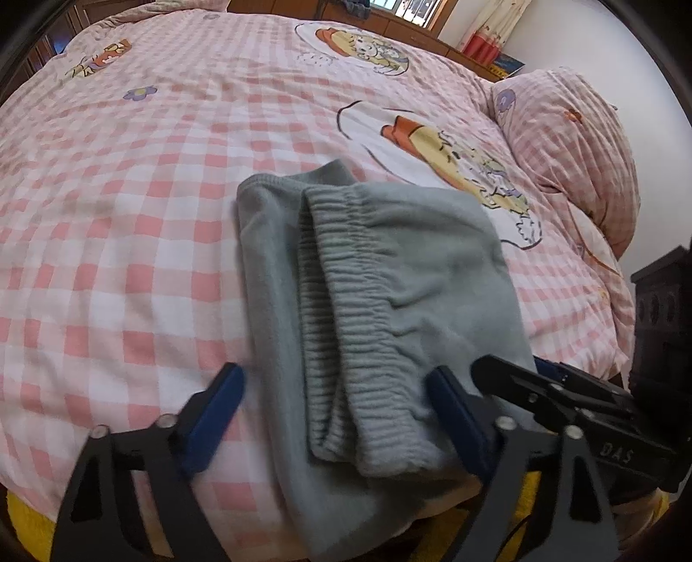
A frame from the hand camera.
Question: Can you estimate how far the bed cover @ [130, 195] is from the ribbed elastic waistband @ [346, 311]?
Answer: 0.156 meters.

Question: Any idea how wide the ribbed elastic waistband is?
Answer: 0.036 meters.

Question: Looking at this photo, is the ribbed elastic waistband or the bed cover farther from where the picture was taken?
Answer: The bed cover.

